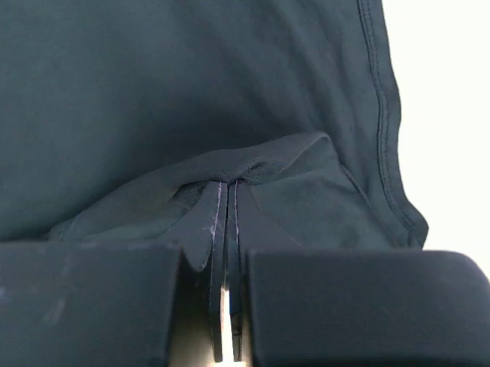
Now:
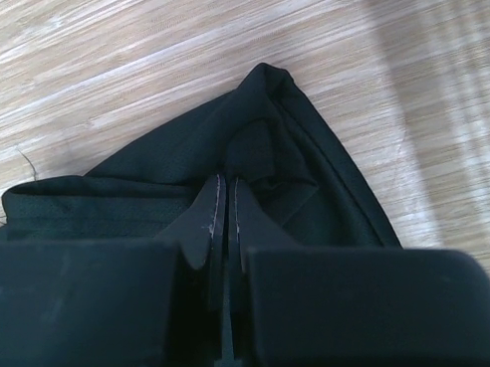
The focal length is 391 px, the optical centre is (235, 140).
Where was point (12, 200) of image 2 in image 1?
out of view
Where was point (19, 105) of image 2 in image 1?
out of view
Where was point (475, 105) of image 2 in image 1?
out of view
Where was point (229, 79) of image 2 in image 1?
out of view
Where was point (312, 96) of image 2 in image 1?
out of view
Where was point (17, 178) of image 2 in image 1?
out of view
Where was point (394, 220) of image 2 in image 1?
out of view
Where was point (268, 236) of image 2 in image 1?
on the gripper
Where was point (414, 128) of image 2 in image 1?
out of view
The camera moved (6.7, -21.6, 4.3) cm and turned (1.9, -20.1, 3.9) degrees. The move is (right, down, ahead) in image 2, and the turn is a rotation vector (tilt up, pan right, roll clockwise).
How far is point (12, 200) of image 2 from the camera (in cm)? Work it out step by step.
Same point in image 1: out of view, so can't triangulate
Depth by eye ≈ 18.7 cm
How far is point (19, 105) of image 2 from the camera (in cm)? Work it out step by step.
Same point in image 1: out of view, so can't triangulate
Depth by eye ≈ 19.4 cm
